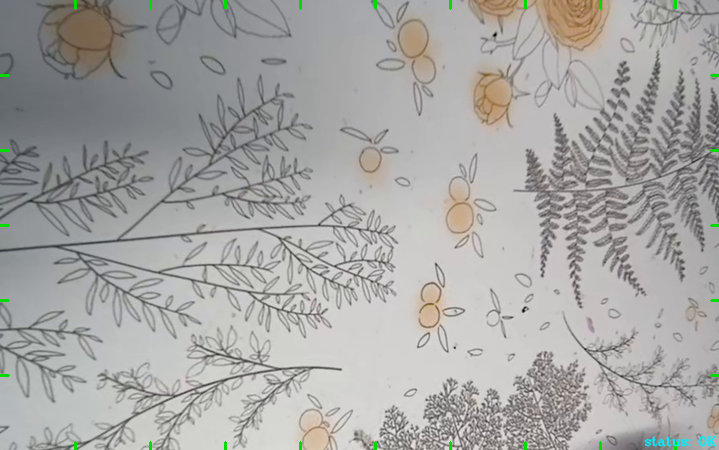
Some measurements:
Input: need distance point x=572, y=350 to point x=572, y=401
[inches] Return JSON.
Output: {"estimate_in": 0.9}
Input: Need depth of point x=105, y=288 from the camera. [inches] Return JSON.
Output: {"estimate_in": 7.0}
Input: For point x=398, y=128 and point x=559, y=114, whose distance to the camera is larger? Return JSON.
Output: {"estimate": "point x=559, y=114"}
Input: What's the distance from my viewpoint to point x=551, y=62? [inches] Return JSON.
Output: {"estimate_in": 10.0}
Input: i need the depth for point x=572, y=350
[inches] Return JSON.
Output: {"estimate_in": 10.4}
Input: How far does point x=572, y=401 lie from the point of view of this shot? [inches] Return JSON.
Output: {"estimate_in": 10.5}
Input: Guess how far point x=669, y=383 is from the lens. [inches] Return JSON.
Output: {"estimate_in": 11.7}
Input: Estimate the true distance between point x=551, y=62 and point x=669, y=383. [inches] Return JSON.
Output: {"estimate_in": 6.5}
